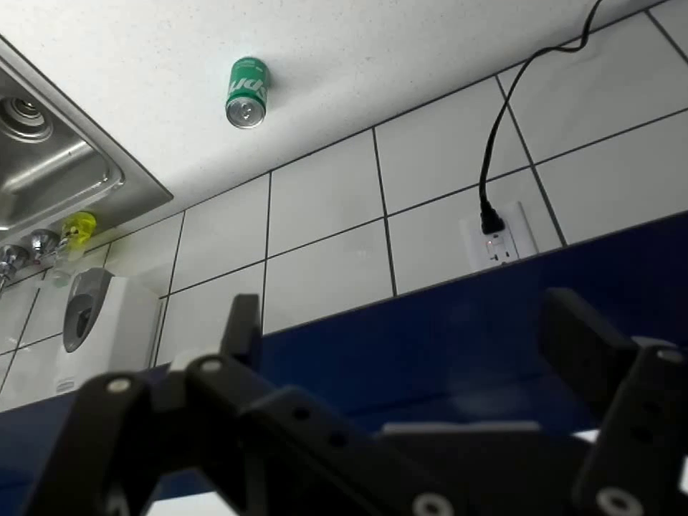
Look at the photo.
Question: Before the grasp: does the green can fit within a 100 mm grip aperture?
Answer: Yep.

Question: what is distance of the green can to the camera
Answer: 716 mm.

